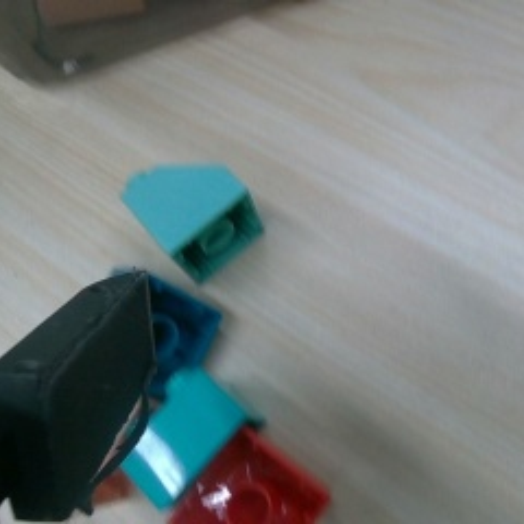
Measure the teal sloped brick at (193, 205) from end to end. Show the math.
Physical span ≈ 4.0 cm
Edges: (158, 166), (236, 254)
Span in the image = √((236 − 158)² + (254 − 166)²) = 118 px
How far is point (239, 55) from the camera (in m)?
0.209
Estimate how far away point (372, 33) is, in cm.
20.6
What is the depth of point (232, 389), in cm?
15.8
